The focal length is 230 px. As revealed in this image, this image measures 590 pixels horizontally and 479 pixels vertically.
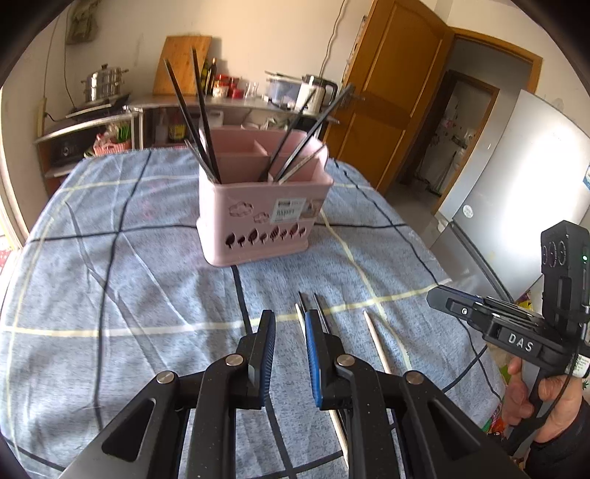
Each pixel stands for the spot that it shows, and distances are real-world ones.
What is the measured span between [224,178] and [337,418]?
273 millimetres

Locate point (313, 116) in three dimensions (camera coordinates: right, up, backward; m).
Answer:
(0.118, 0.792, -1.085)

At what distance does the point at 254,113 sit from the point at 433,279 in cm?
157.6

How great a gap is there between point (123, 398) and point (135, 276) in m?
0.14

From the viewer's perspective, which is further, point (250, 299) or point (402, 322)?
point (402, 322)

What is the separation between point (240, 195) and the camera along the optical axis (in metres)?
0.21

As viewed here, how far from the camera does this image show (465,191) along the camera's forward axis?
204.7cm

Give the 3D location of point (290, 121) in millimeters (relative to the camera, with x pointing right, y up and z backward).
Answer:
(-15, 994, -1437)

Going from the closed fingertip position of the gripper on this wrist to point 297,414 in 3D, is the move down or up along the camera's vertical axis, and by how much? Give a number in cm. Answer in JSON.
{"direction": "down", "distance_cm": 10.9}

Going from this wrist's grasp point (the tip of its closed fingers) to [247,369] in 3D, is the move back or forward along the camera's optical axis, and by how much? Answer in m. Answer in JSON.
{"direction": "back", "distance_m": 0.053}

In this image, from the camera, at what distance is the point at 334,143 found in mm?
1401

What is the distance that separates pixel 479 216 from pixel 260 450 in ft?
3.46

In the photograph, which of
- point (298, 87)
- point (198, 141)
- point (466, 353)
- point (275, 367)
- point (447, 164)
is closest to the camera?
point (198, 141)

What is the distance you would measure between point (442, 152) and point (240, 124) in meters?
3.23

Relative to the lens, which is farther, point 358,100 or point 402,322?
point 358,100

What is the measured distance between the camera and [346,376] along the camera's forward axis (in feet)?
0.24

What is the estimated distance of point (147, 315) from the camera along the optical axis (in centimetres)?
19.4

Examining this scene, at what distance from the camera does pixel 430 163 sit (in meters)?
2.90

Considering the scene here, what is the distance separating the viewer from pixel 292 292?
0.879 ft

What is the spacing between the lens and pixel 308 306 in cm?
26.0

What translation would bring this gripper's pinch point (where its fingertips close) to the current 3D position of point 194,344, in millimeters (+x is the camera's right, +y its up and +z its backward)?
(-94, -48, -61)

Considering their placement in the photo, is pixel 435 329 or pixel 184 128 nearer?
pixel 435 329

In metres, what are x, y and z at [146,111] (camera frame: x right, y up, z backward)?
(-0.780, 0.784, -0.837)

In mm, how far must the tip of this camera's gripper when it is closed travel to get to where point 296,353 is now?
106

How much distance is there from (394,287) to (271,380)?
0.732ft

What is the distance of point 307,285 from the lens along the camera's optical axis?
28.2 cm

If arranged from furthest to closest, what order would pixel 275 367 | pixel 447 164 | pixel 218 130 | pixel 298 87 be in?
1. pixel 447 164
2. pixel 298 87
3. pixel 218 130
4. pixel 275 367
